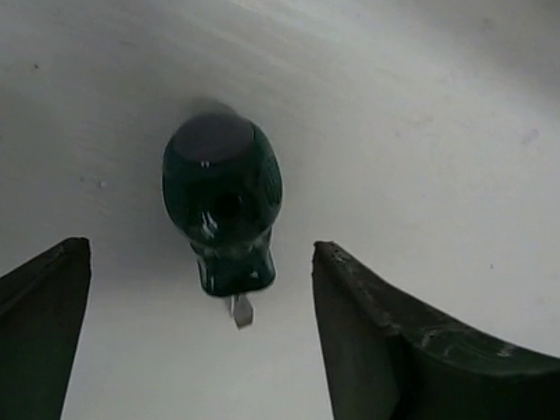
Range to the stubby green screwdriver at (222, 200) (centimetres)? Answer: approx. 14.2 cm
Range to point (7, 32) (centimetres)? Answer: approx. 13.4 cm
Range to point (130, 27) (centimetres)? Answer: approx. 14.0 cm
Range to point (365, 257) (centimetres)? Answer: approx. 21.2 cm
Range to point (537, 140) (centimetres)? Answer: approx. 19.4 cm
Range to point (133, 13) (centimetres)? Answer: approx. 13.8 cm
